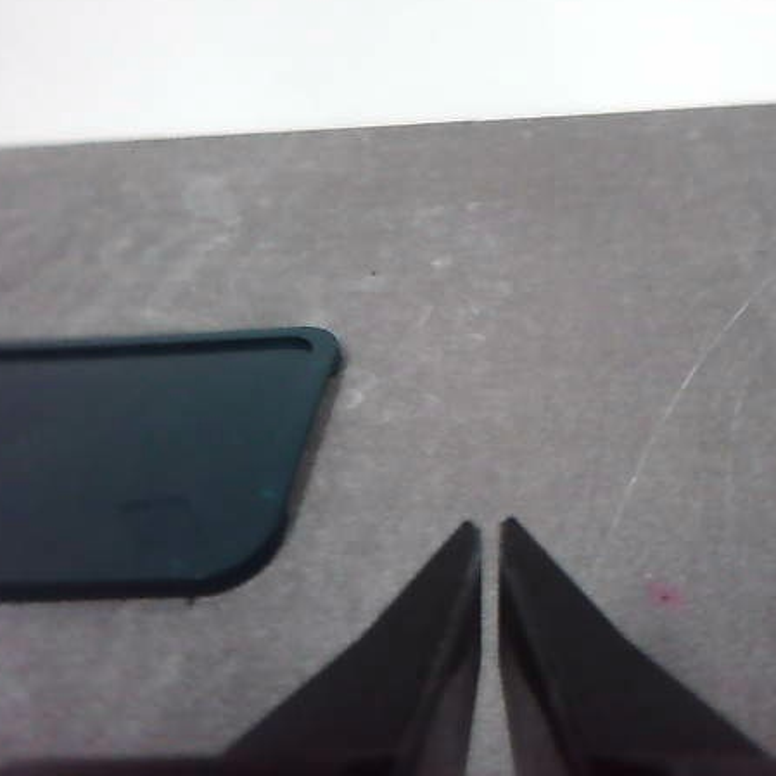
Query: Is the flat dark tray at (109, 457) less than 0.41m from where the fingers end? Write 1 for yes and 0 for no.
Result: 1
